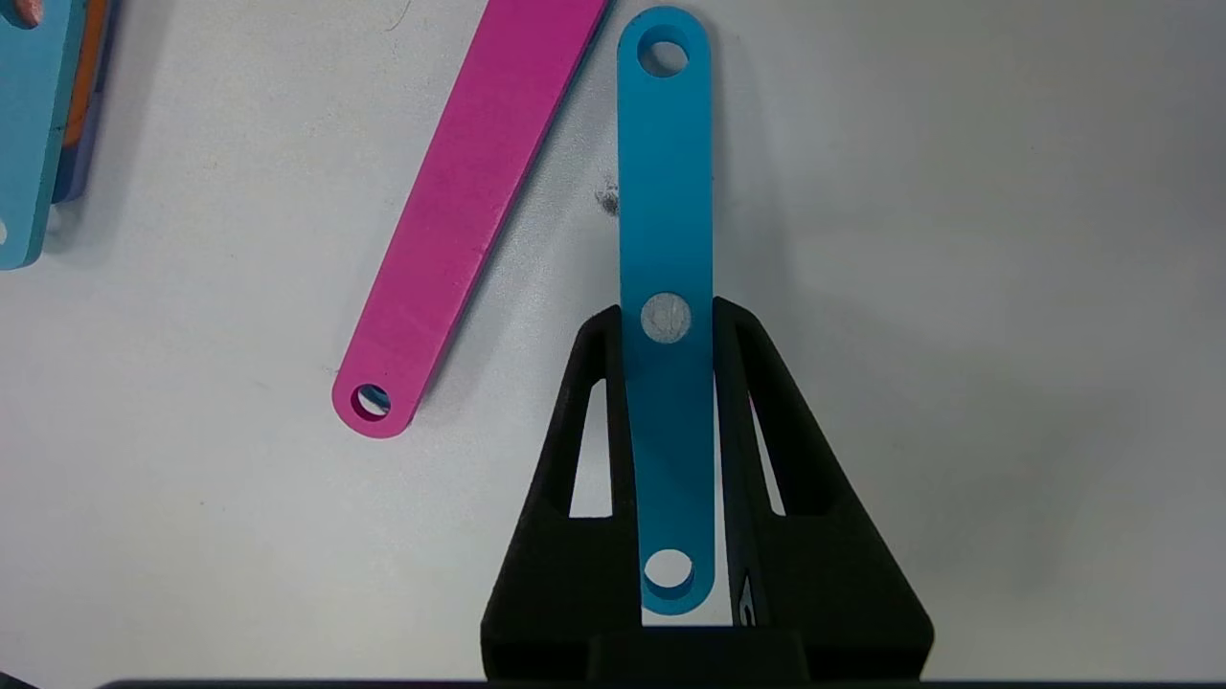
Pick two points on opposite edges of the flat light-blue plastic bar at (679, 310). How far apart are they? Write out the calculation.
Actual size ≈ 1.8 cm
Opposite edges: (622, 312), (712, 309)
Size in pixels = √((712 - 622)² + (312 - 309)²) = 90 px
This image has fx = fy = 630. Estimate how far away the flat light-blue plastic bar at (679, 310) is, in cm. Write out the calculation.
Depth = focal length · actual size / size in pixels = 630 · 1.8 / 90 = 12.6 cm
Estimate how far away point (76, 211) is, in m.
0.147
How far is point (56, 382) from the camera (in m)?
0.163
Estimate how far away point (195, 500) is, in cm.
17.3
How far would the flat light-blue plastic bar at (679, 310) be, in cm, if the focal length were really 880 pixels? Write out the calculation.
Depth = focal length · actual size / size in pixels = 880 · 1.8 / 90 = 17.6 cm
